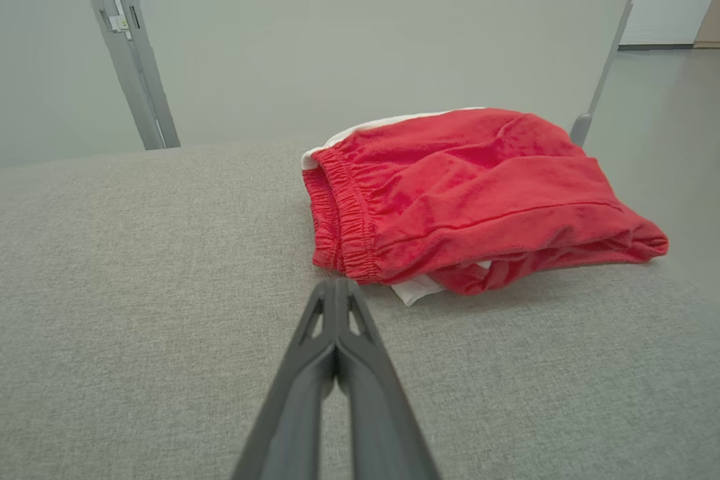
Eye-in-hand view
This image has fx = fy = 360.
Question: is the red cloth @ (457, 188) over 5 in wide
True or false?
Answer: True.

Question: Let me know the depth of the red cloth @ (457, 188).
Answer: I'd say 20.1 cm.

